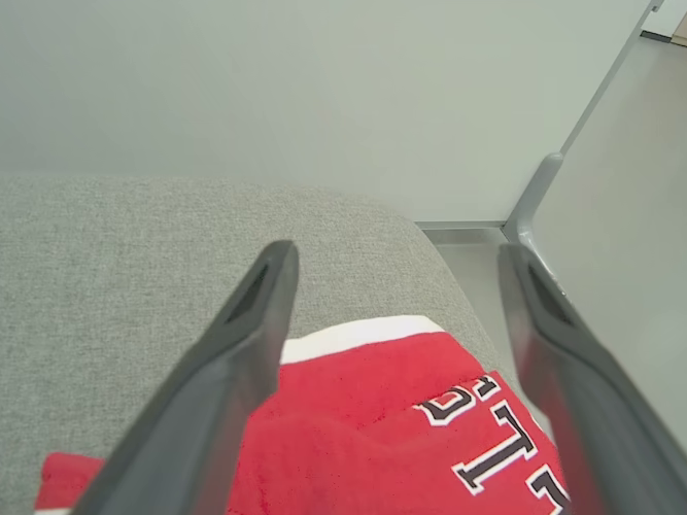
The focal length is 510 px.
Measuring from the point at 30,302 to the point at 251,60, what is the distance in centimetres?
39.5

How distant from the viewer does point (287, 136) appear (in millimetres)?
656

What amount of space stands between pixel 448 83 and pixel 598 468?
0.665m

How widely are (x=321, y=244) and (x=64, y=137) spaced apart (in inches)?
15.13

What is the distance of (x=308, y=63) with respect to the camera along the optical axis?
1.943 ft

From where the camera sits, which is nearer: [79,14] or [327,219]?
[327,219]

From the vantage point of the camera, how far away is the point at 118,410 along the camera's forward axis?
24.2cm

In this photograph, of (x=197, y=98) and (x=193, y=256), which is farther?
(x=197, y=98)

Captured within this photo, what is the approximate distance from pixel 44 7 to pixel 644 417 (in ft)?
1.940

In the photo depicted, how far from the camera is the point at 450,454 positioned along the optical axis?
0.217 m

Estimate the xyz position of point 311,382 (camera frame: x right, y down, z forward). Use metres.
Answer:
(-0.013, 0.054, 0.230)

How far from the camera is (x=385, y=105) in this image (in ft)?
2.174

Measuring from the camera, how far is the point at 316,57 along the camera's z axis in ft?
1.930

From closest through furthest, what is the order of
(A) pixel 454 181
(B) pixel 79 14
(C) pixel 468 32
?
(B) pixel 79 14
(C) pixel 468 32
(A) pixel 454 181

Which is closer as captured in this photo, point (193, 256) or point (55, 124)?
point (193, 256)

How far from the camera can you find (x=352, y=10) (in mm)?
560

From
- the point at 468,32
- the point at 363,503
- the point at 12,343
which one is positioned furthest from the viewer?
the point at 468,32

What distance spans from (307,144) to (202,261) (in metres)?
0.381

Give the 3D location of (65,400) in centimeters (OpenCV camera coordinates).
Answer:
(-12.3, 6.3, 23.9)

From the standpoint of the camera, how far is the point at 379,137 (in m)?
0.695

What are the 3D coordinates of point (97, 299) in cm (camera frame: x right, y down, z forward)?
(-13.0, 2.1, 28.2)

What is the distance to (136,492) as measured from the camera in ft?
0.221

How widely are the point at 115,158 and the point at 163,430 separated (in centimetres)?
60.8
